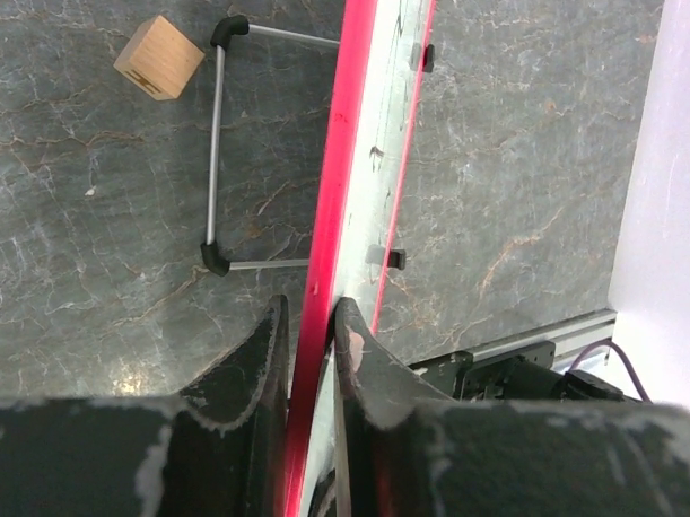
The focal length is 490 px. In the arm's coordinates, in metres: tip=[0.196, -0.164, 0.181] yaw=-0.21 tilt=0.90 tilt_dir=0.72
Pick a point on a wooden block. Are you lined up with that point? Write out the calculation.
Wooden block: at (158, 60)
Spot straight below the gripper: (134, 231)
Gap right in the image ≈ 0.010 m
Gap up in the image ≈ 0.092 m
Image right, in the arm's axes = (cos(yaw), sin(yaw)) = (cos(-0.21), sin(-0.21)) = (0.978, -0.208)
Image up, in the arm's axes = (-sin(yaw), cos(yaw)) = (0.208, 0.978)
Move = gap right × image right + gap up × image up = 0.010 × (0.978, -0.208) + 0.092 × (0.208, 0.978) = (0.029, 0.088) m
Target = tip + move = (0.196, -0.164) + (0.029, 0.088) = (0.225, -0.076) m
Length of the move = √(0.029² + 0.088²) = 0.093 m
Lined up (within 0.02 m)? 0.093 ≥ 0.02, so no
